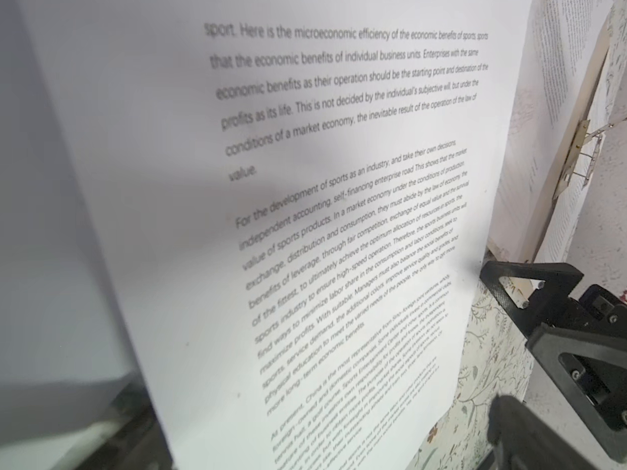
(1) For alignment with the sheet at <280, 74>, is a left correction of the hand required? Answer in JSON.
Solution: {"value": true}
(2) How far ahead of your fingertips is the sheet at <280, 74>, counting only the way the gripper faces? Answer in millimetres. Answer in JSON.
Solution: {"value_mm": 44}
